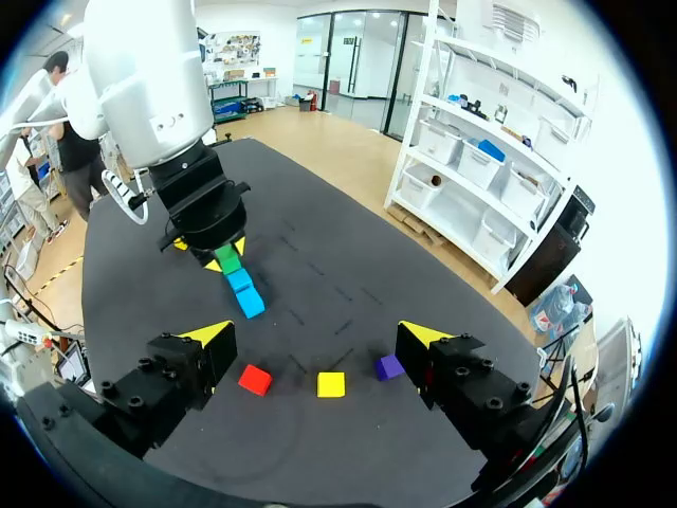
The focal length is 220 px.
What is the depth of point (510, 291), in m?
1.25
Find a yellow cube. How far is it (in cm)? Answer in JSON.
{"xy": [330, 381], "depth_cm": 23.3}
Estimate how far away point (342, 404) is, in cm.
23.6
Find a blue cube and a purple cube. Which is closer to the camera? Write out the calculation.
Blue cube: pixel (250, 301), depth ≈ 29.9 cm
Purple cube: pixel (388, 367), depth ≈ 24.7 cm
Comparison: 24.7 < 29.9
Closer to the camera: purple cube
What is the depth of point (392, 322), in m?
0.33
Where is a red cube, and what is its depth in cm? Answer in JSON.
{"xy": [255, 380], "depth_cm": 22.3}
